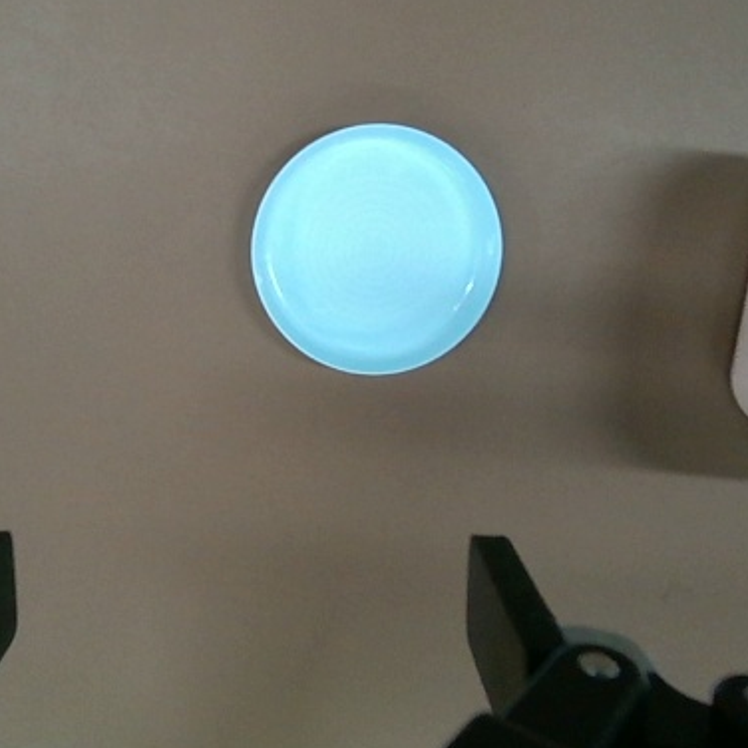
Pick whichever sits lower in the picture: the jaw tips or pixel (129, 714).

Pixel (129, 714) is lower in the picture.

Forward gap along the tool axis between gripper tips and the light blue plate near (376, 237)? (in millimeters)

Approx. 424 mm.

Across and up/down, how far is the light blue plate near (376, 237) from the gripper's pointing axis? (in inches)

Move the gripper 3.0 in right and 2.5 in up.

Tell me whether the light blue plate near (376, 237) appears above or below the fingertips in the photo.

The light blue plate near (376, 237) appears above the fingertips in the photo.

